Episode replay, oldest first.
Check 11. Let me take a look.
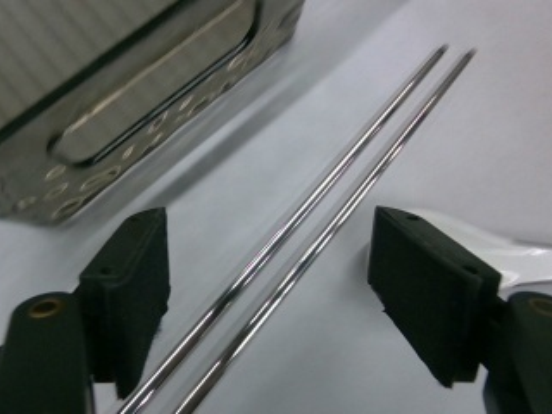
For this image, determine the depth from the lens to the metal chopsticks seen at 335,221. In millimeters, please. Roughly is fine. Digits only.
171
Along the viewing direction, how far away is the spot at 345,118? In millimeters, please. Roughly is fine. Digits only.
179
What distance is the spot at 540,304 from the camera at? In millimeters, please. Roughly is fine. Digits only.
71
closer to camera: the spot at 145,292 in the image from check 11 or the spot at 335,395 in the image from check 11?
spot at 145,292 in the image from check 11
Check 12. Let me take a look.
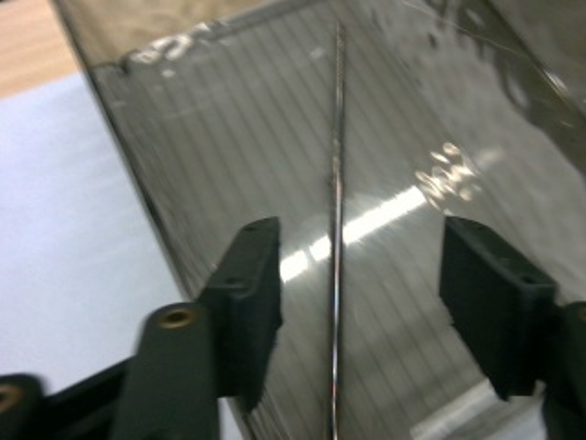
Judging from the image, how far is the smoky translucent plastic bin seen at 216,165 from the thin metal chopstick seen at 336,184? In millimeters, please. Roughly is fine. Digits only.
64
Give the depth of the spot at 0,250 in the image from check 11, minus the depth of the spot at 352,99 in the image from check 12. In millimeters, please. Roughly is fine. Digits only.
-75
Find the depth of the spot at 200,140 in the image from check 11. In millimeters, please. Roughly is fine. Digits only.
169
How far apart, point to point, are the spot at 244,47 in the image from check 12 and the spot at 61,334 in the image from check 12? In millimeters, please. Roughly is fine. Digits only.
182
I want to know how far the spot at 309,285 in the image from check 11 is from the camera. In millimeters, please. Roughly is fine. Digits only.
166
